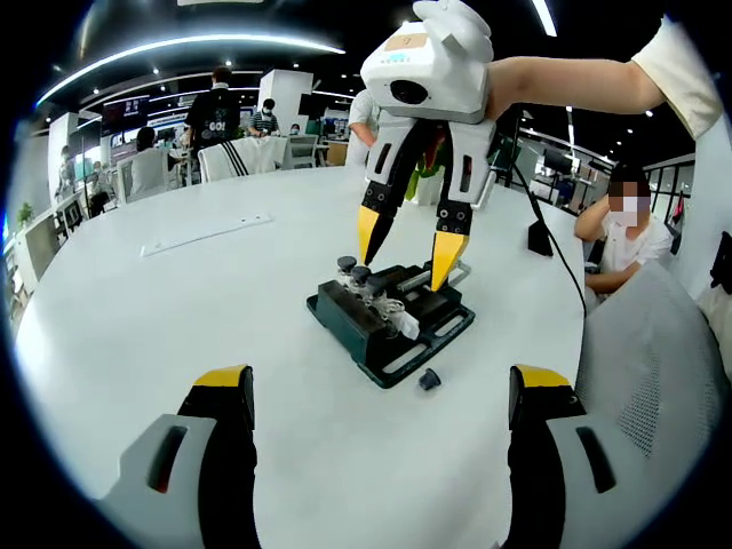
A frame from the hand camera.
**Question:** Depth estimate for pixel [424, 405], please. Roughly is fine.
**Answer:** Close to 17 centimetres.

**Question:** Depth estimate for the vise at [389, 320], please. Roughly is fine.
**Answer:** Close to 20 centimetres.

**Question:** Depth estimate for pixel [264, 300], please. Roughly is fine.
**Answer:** Close to 26 centimetres.

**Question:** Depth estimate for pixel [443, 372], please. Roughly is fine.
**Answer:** Close to 20 centimetres.

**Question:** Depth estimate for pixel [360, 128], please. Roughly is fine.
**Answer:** Close to 138 centimetres.

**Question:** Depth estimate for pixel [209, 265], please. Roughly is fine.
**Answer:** Close to 31 centimetres.

